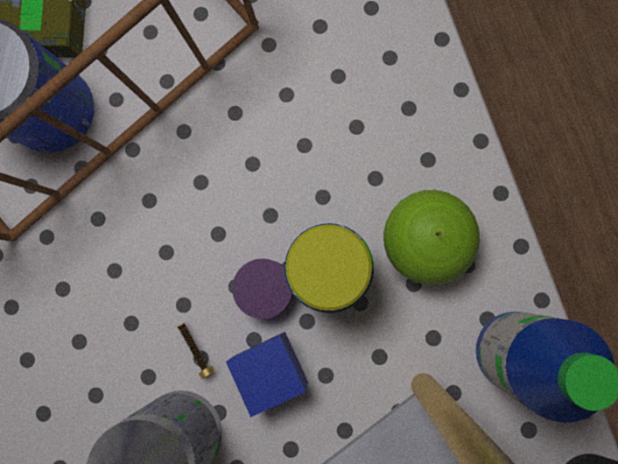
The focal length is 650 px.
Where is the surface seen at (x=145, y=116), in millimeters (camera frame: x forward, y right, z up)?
(534, -134, 95)

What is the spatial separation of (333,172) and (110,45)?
205 mm

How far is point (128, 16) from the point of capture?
39.8 centimetres

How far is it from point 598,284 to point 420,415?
1.06 m

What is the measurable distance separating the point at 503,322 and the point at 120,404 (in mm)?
308

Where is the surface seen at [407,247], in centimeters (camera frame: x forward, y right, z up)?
(46.5, 7.0, -1.1)

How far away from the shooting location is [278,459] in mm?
518

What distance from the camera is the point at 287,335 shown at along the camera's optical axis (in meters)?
0.53

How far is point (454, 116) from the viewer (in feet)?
1.74

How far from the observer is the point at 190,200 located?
0.54 meters

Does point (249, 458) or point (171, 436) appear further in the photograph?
point (249, 458)

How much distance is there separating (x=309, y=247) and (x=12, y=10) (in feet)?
1.05

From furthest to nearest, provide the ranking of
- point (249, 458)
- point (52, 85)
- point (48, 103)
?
1. point (249, 458)
2. point (48, 103)
3. point (52, 85)

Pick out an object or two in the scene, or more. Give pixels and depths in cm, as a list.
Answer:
- bottle (549, 365): 38.2 cm
- block (268, 374): 47.9 cm
- jar (329, 268): 43.2 cm
- can (10, 79): 43.8 cm

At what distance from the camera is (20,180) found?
467 millimetres

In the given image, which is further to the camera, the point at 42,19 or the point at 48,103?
the point at 42,19

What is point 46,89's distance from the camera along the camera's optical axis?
1.302 ft

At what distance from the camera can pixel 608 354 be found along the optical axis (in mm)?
398
